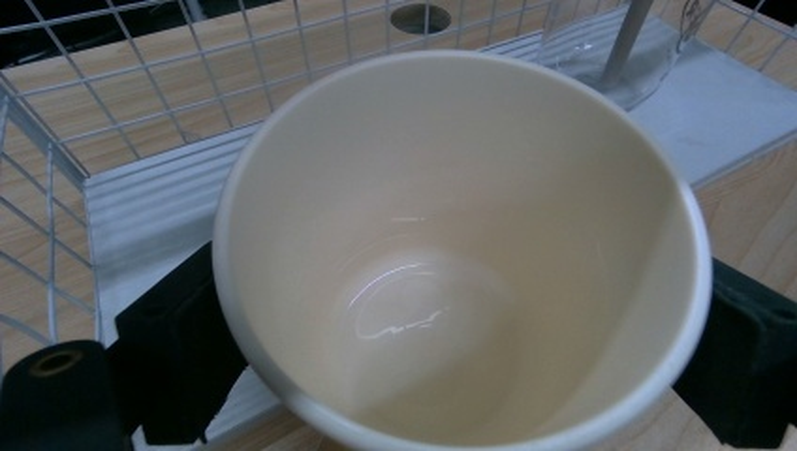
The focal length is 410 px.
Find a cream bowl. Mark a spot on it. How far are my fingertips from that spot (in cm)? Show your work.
Where the fingertips would meet: at (433, 252), depth ≈ 11.4 cm
Cream bowl: at (463, 258), depth ≈ 13.8 cm
Ahead = object depth − fingertip depth = 13.8 − 11.4 = 2.4 cm
Right of the fingertips ≈ 1.2 cm
Down from the fingertips ≈ 0.4 cm
Distance = √(ahead² + right² + down²) = √(2.4² + 1.2² + 0.4²) = 2.7 cm
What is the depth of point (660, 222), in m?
0.078
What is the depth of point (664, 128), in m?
0.231
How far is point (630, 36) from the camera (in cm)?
19.3
